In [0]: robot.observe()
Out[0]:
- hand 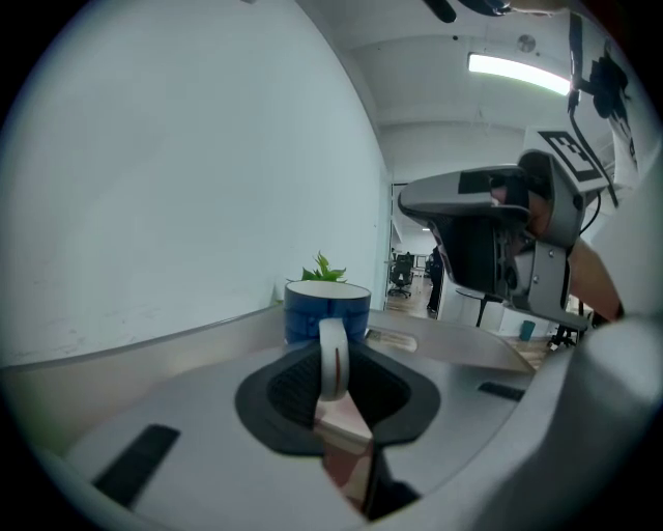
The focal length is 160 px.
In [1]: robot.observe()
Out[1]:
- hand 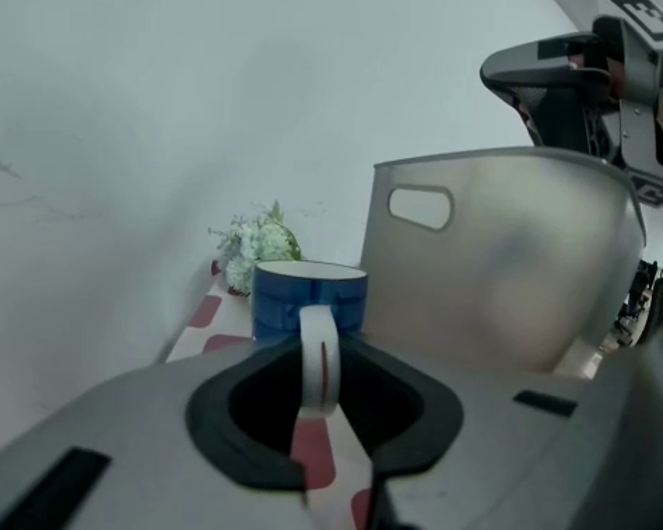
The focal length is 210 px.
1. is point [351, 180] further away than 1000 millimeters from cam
No
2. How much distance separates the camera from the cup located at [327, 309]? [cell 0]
83 millimeters
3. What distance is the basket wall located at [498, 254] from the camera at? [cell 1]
93 millimeters
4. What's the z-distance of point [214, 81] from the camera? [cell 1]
333 millimeters
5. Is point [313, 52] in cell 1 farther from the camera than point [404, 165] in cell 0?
No
